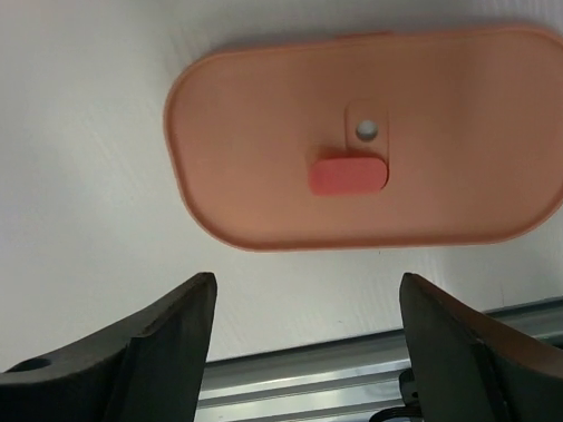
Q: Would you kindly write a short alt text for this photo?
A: A flat orange-brown piece with rounded corners and a small red tab lies on a pale surface, seen from above between two dark gripper fingers.
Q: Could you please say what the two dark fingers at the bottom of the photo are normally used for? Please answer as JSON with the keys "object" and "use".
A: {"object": "gripper fingers", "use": "grasping and holding objects"}
Q: how far away is the surface at x=178, y=179 from the camera in this shot
Measure in mm. A rough figure will do. Just the number.
A: 222
Q: What's the distance from my viewpoint to the rail at x=397, y=345 (mm)? A rough figure will do. Just the number.
A: 271
Q: Depth to the lunch box lid at x=475, y=123, please. Measure in mm. A rough figure will do. Just the number.
A: 192
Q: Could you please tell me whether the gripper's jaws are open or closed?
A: The gripper's jaws are open, with a clear gap between them.
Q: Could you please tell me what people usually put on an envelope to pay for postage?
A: A postage stamp
